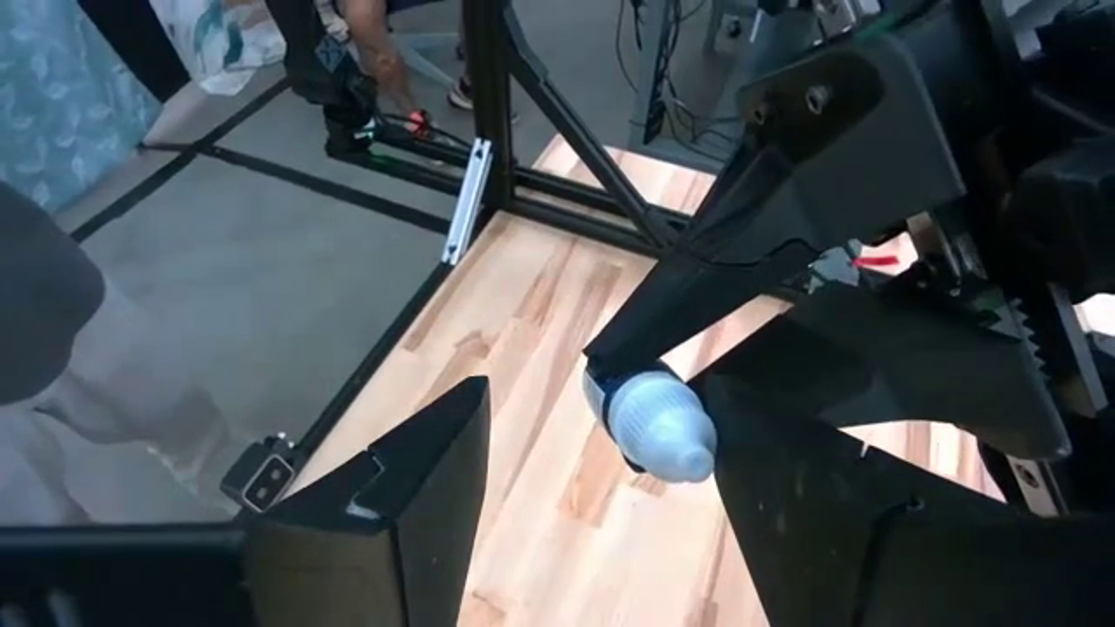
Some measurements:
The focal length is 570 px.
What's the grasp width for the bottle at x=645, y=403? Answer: 1.8 cm.
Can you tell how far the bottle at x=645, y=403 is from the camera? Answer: 10.8 cm.
